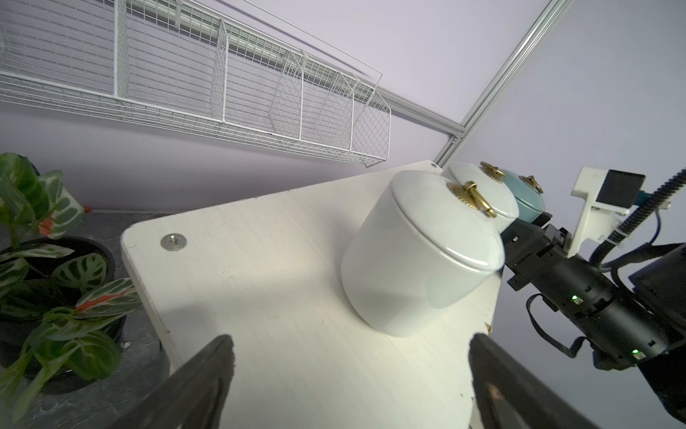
does the camera sit more than 30 centimetres from pixel (151, 208)
Answer:
yes
Would you say pixel (575, 18) sits under 40 centimetres away from the camera?
Answer:
no
How far does the camera sit from pixel (90, 322)? Spell it out.
Answer:
eighteen centimetres
What distance separates pixel (397, 220) from the camera? Spell it out.
Answer:
twelve centimetres
For this image, determine the depth of pixel (367, 194). Spell it out.
Answer:
twenty-seven centimetres
How far back from the lens is pixel (442, 321)? Spell it out.
Answer:
nineteen centimetres
